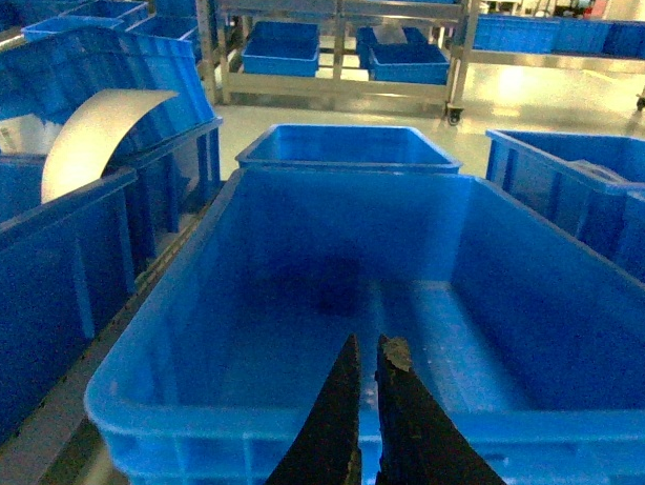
Camera distance of the curved white sheet at <92, 140>? Answer in a sentence. The camera sees the curved white sheet at <92, 140> at a depth of 47.7 cm.
Camera distance of the point at <158, 239>? Answer in a sentence. The camera sees the point at <158, 239> at a depth of 64.3 cm.
Camera distance of the container at <198, 420>? Answer in a sentence. The camera sees the container at <198, 420> at a depth of 15.3 cm.
